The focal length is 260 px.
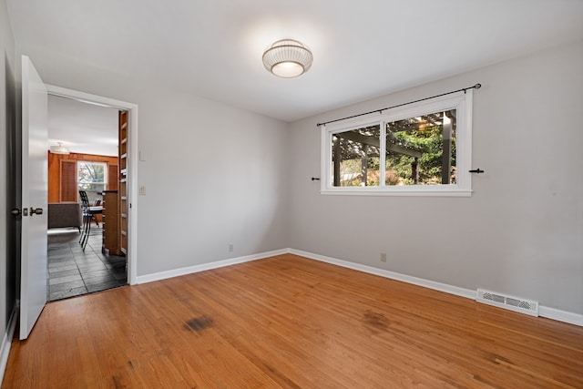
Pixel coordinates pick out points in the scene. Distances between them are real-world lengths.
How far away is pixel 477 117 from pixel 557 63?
2.33 feet

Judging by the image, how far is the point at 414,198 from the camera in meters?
3.35

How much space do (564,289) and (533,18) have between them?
232 centimetres

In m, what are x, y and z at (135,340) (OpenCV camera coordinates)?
(-1.18, 1.10, 1.98)

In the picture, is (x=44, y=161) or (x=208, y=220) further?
(x=208, y=220)

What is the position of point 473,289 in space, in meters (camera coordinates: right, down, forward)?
(1.97, 1.03, 2.85)

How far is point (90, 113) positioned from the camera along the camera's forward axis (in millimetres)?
4758

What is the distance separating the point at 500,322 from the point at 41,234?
420 cm

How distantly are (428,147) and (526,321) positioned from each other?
2.01m

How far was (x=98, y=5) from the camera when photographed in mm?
1936

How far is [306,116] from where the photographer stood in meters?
4.66

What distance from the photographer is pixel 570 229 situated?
92.5 inches

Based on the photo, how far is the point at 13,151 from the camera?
234 centimetres

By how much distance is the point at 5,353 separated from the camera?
175 centimetres

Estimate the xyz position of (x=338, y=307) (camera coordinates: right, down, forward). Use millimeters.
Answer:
(464, 1118, 2598)

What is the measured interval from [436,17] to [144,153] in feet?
10.8

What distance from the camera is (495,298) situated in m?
2.69

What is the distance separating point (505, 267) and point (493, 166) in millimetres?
1039

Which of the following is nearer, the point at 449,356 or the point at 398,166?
the point at 449,356

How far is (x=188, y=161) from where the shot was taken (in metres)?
3.63

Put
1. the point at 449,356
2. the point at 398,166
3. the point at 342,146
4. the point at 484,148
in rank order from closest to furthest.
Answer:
the point at 449,356, the point at 484,148, the point at 398,166, the point at 342,146

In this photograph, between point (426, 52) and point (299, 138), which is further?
point (299, 138)

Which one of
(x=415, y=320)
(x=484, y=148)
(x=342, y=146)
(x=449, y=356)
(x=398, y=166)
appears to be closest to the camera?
(x=449, y=356)
